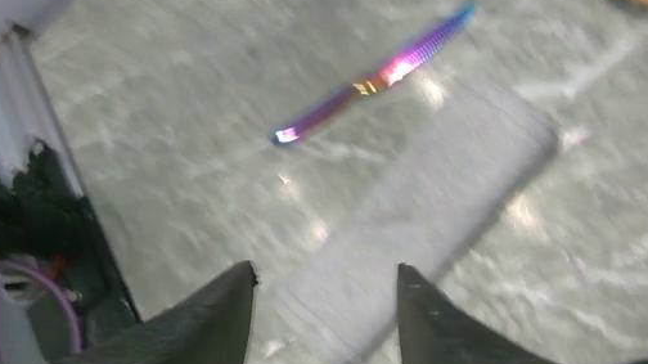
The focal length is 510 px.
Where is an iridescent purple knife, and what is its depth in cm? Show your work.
Position in the image: (417, 50)
Endpoints: (279, 144), (468, 18)
Apparent span = sqrt((468 - 279)**2 + (144 - 18)**2) = 227 px
Real span ~ 20.1 cm
Distance = focal length * real span / apparent span = 510 * 20.1 / 227 = 45.2 cm
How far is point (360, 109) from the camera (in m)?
0.45
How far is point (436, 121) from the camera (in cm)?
41.6
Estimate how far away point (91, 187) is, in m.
0.56
